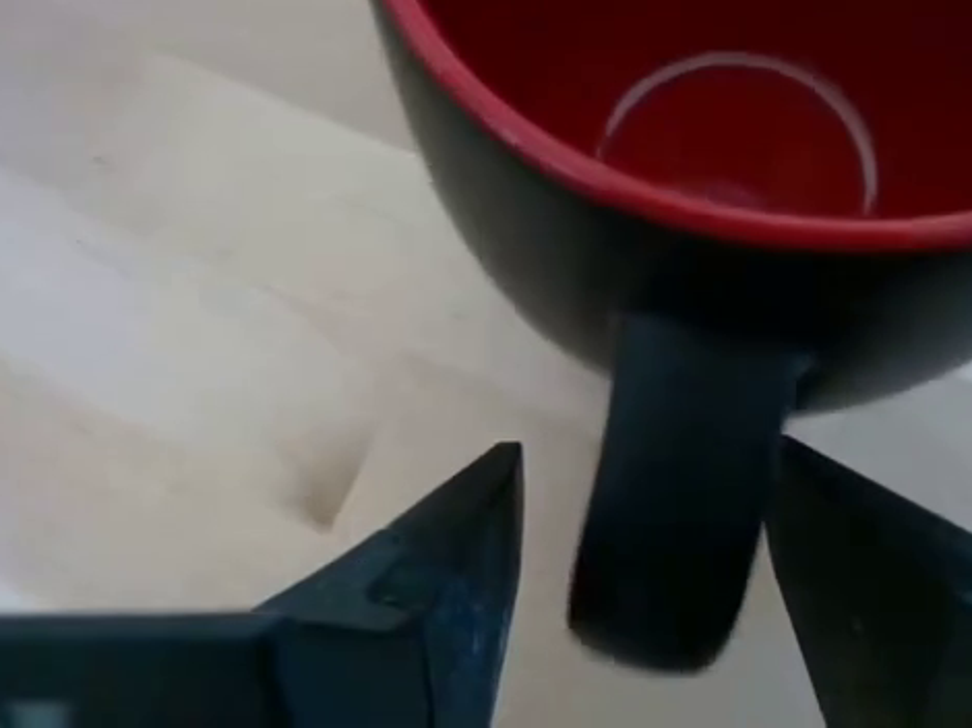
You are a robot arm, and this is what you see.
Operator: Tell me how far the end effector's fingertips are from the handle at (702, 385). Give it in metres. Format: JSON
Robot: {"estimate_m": 0.042}
